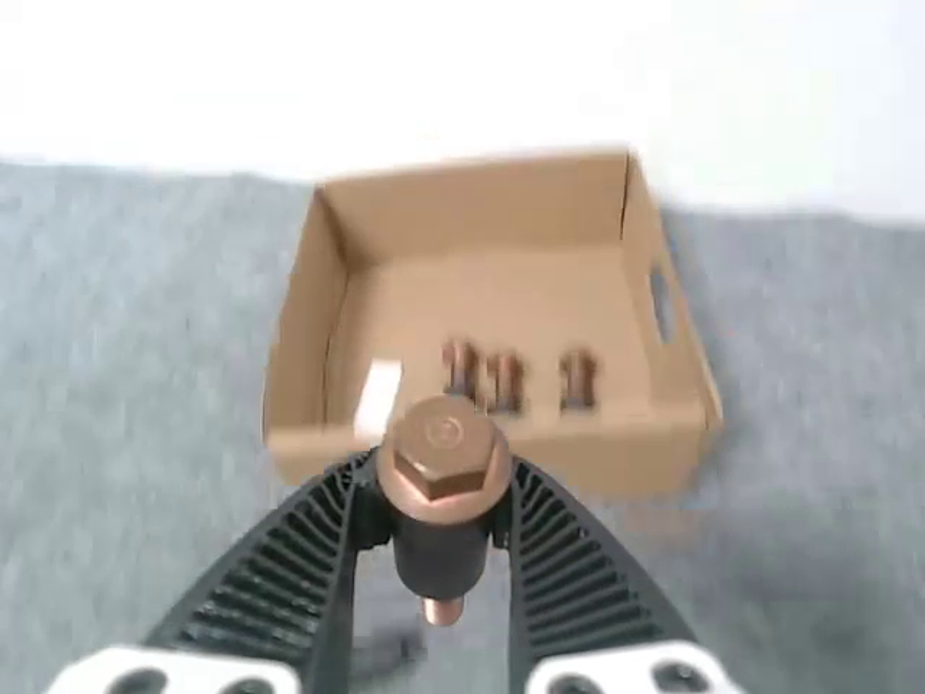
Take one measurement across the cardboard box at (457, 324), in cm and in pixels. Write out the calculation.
Actual size ≈ 19.8 cm
Edge pixels: (279, 324), (691, 324)
Apparent size = 691 - 279 = 412 px
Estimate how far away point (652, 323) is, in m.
0.360
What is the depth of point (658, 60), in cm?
38.5
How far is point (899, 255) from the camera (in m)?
0.403
